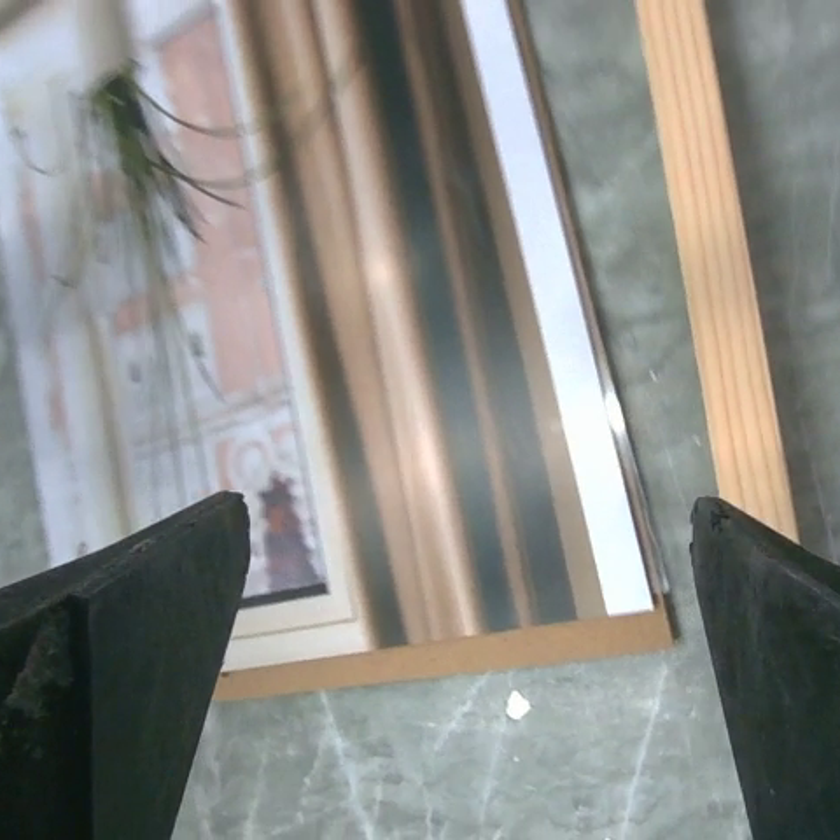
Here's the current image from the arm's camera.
Query: From the wrist camera, does the frame bar at [709, 263] show up left or right of the gripper?
Result: Right
Query: If we only count the gripper's forward direction, how far is the frame bar at [709, 263] from the fingertips? I need it in inches.
Result: 3.9 inches
